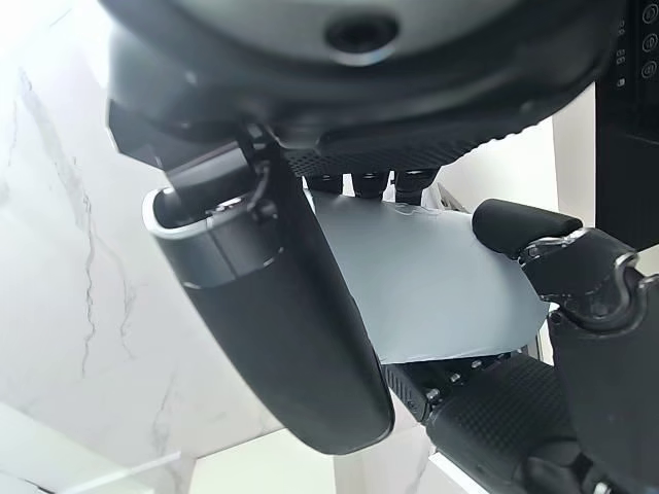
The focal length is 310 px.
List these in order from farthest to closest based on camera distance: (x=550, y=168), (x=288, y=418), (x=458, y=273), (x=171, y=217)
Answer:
(x=550, y=168)
(x=458, y=273)
(x=288, y=418)
(x=171, y=217)

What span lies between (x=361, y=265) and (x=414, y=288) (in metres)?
0.03

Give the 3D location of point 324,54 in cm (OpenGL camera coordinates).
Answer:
(-0.1, 2.9, -4.4)

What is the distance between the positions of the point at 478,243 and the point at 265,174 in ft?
0.39

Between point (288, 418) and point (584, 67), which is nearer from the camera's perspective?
point (584, 67)

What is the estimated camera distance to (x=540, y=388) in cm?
14.7

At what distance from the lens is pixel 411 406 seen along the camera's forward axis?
17.7 cm

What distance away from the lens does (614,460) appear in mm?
96

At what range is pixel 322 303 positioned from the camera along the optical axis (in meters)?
0.07

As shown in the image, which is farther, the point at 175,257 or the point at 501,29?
the point at 175,257

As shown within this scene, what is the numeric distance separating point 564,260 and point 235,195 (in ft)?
0.36

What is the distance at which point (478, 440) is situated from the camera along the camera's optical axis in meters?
0.14

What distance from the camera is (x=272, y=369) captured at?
7.5cm

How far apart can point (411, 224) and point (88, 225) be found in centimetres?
89.4

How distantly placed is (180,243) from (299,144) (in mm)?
30

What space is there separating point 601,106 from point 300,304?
0.40 meters

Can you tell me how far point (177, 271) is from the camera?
65 mm

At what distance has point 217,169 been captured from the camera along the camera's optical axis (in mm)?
59

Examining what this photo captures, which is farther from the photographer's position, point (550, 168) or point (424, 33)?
point (550, 168)

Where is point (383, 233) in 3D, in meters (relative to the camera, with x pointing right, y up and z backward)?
(0.022, 0.010, -0.127)

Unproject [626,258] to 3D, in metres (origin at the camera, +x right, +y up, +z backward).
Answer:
(0.089, 0.000, -0.092)

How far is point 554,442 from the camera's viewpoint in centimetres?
12.3

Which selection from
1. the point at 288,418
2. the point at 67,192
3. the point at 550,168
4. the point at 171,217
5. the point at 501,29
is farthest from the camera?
the point at 67,192
